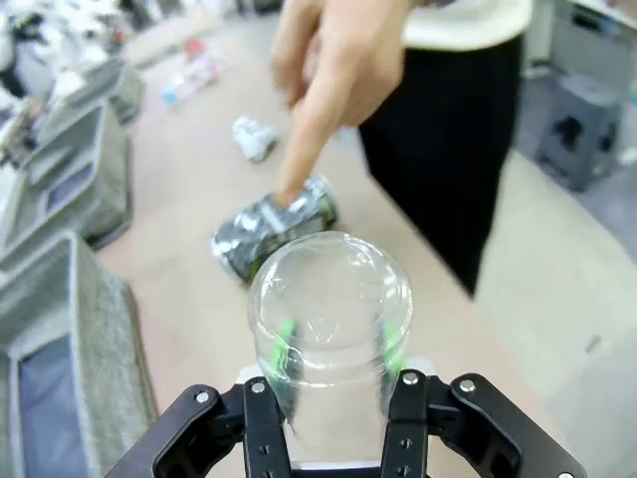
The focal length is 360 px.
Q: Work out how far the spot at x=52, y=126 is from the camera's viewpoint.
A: About 648 mm from the camera.
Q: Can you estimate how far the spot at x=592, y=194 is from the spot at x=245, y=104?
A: 1621 mm or so.
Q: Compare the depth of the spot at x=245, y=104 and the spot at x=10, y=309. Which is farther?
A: The spot at x=245, y=104 is deeper.
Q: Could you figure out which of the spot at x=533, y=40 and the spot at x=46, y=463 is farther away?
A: I think the spot at x=533, y=40.
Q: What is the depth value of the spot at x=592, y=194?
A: That's 1351 mm.
